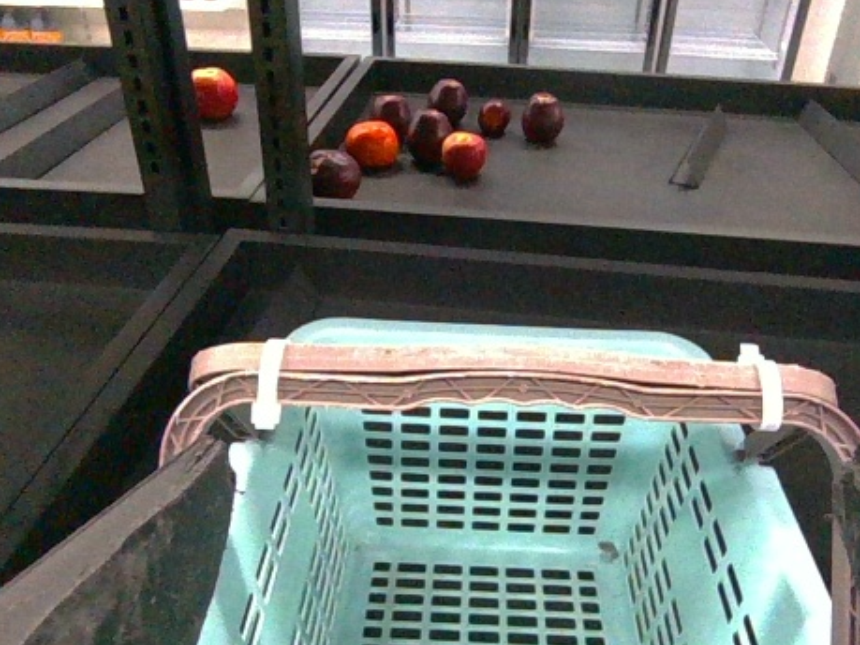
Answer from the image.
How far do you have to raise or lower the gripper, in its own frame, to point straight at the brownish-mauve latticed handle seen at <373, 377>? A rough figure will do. Down: 10 centimetres
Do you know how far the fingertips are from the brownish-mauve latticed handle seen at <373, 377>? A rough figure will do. About 20 centimetres
